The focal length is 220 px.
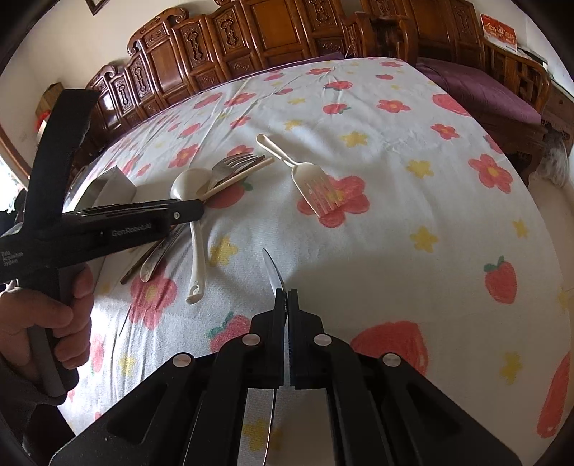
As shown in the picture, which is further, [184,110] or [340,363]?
[184,110]

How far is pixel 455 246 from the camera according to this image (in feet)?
0.391

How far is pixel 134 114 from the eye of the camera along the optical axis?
1127mm

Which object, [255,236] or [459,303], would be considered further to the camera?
[255,236]

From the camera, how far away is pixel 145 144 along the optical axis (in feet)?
1.345

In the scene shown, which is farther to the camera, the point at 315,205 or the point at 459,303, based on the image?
the point at 315,205

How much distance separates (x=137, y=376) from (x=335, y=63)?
0.628 m

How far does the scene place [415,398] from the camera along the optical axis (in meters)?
0.049

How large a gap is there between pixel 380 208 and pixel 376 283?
0.193 feet

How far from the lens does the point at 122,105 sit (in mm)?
1070

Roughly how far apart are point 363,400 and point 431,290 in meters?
0.092

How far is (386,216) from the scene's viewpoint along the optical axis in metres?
0.147

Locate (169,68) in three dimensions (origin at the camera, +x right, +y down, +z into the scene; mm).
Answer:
(-710, -1058, 892)

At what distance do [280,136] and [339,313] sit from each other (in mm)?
204

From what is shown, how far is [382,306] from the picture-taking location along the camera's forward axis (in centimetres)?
11.7

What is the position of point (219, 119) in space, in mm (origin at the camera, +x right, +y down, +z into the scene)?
(-114, -209, 325)

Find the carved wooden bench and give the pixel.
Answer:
(251, 39)

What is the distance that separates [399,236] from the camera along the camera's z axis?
13.7 centimetres
